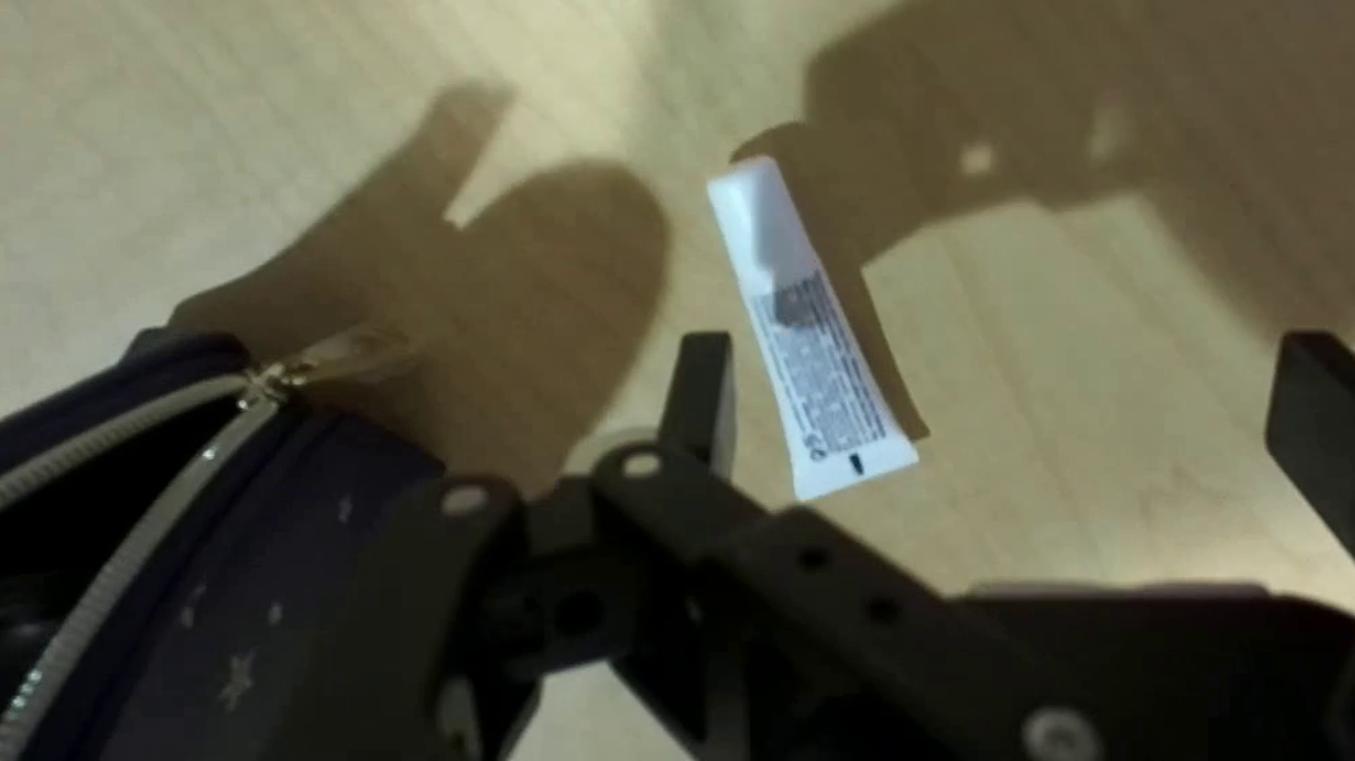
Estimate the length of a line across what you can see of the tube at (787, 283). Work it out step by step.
Physical span ≈ 7.0 cm
Endpoints: (744, 160), (859, 483)
Span in pixels = √((859 − 744)² + (483 − 160)²) = 343 px
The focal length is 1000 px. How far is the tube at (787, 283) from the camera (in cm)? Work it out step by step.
Depth = focal length × physical span / span in pixels = 1000 × 7.0 / 343 = 20.4 cm
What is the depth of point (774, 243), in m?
0.189
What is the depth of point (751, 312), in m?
0.194
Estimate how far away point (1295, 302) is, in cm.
20.5
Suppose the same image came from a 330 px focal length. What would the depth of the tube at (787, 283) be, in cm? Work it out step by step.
Depth = focal length × physical span / span in pixels = 330 × 7.0 / 343 = 6.7 cm
